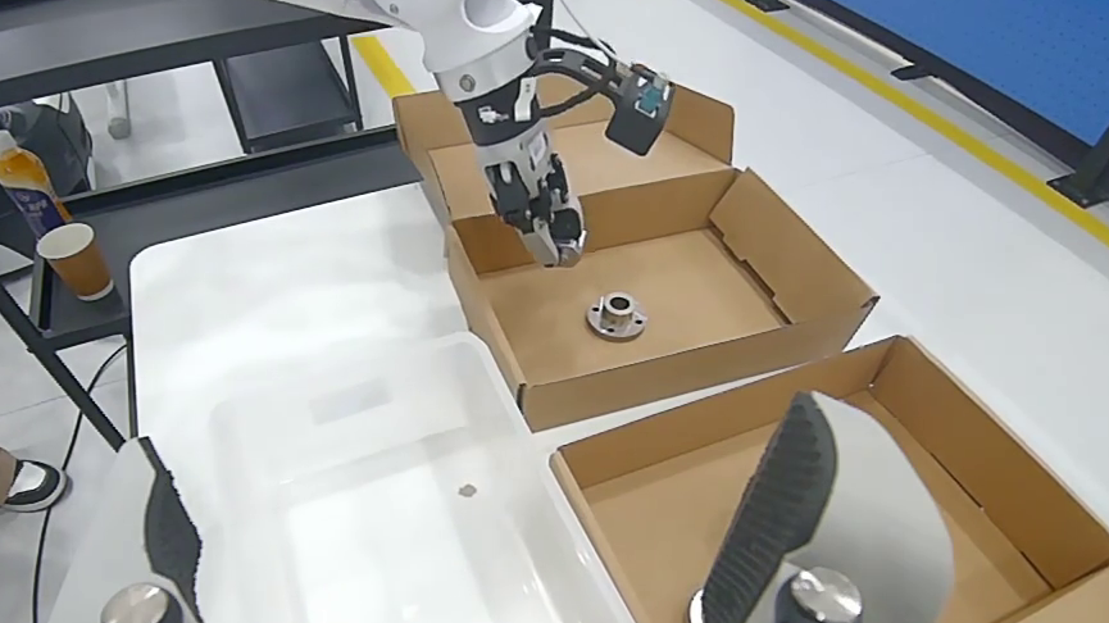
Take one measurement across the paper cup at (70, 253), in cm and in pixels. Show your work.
Actual size: about 11.3 cm
Edge pixels: (59, 226), (89, 301)
Size in the image = sqrt((89 - 59)^2 + (301 - 226)^2) = 81 px
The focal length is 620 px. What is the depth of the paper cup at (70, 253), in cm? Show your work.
Distance from the camera = focal length * actual size / size in the image = 620 * 11.3 / 81 = 86.5 cm
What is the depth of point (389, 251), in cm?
63.0
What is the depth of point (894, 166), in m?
1.77
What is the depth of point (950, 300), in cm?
141.0
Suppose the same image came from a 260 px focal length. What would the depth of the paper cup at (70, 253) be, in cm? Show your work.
Distance from the camera = focal length * actual size / size in the image = 260 * 11.3 / 81 = 36.3 cm
